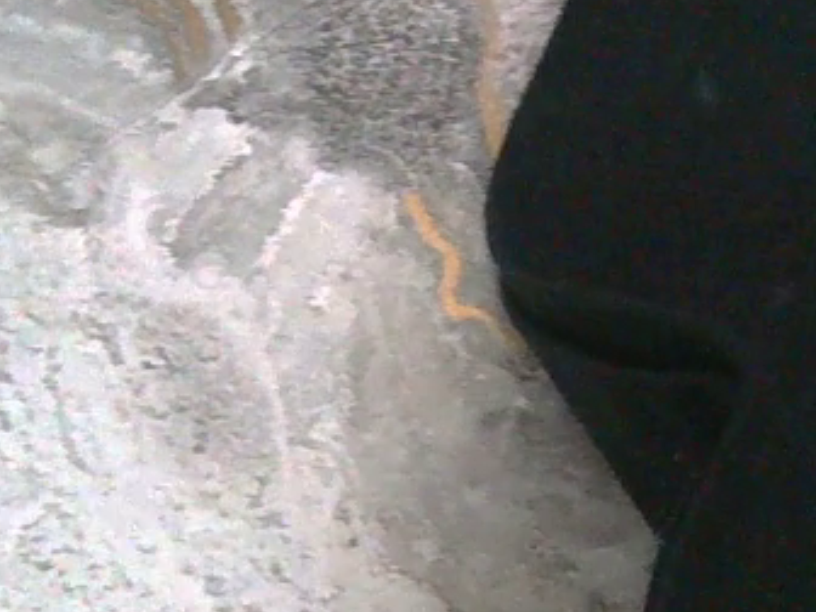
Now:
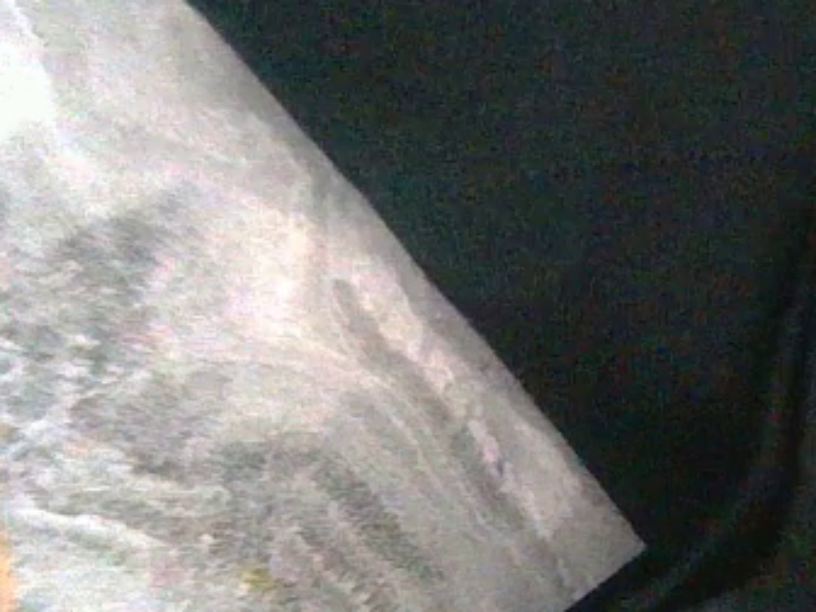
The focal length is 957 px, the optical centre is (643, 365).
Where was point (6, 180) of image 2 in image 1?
out of view
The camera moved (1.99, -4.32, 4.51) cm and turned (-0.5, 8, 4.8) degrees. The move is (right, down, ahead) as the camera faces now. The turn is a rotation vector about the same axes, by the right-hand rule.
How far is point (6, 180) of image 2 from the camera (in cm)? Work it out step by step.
In image 1: out of view, so can't triangulate
Depth ≈ 9.5 cm
